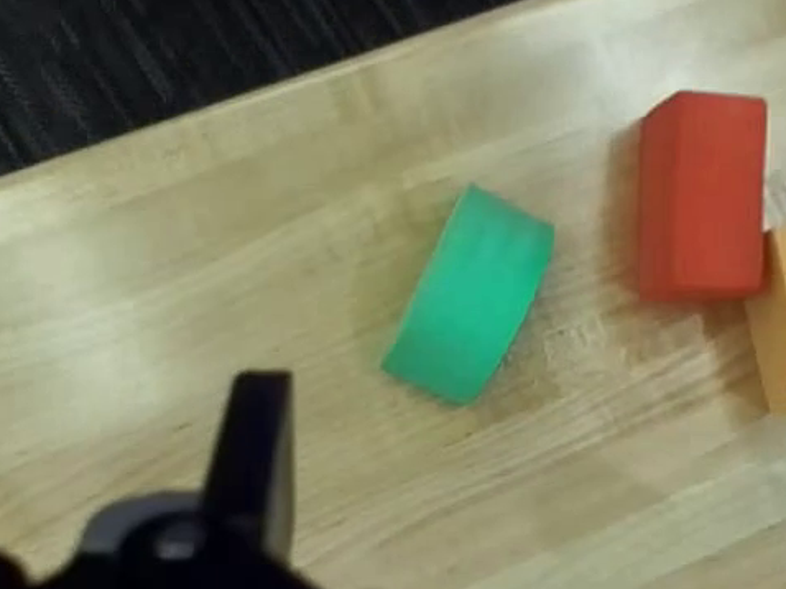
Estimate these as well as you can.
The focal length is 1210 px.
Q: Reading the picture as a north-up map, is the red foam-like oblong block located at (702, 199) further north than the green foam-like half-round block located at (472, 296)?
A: Yes
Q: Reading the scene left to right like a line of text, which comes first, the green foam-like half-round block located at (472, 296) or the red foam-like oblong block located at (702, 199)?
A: The green foam-like half-round block
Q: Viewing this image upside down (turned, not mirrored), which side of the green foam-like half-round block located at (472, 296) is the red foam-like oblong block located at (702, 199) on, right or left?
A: Left
